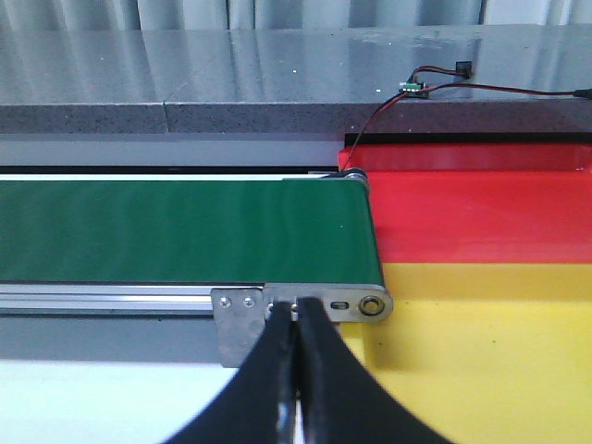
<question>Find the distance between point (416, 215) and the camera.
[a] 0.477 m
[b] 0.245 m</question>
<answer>[a]</answer>
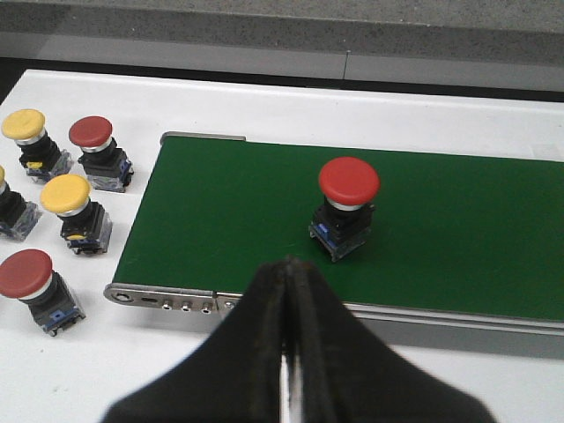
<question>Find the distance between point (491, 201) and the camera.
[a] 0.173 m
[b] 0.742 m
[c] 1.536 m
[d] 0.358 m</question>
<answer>[d]</answer>
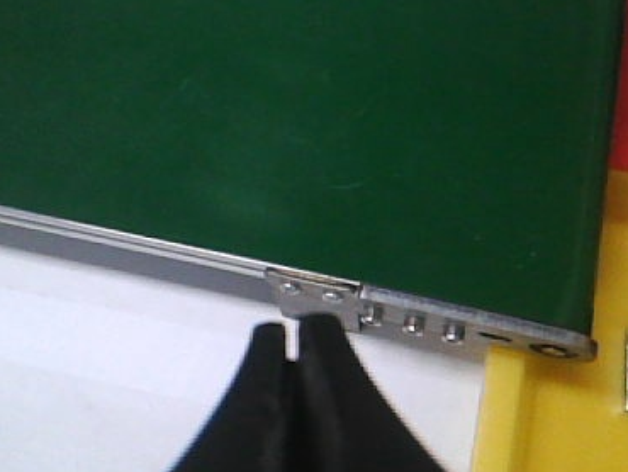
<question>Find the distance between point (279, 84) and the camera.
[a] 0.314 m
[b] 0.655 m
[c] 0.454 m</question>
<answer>[a]</answer>
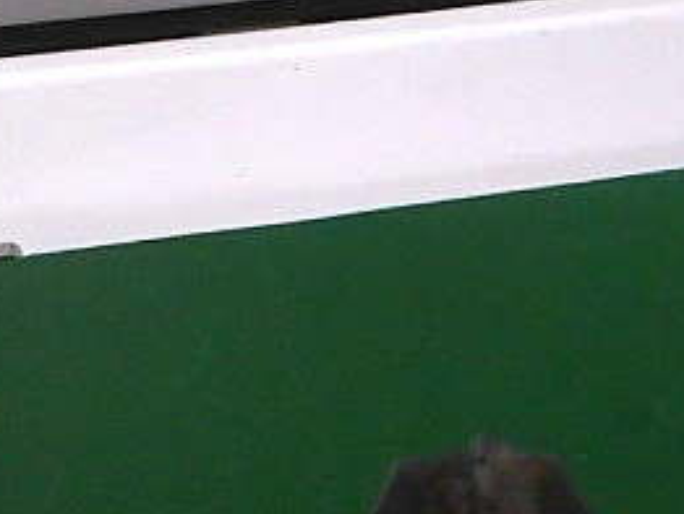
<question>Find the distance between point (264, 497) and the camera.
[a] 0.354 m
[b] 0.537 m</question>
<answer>[a]</answer>
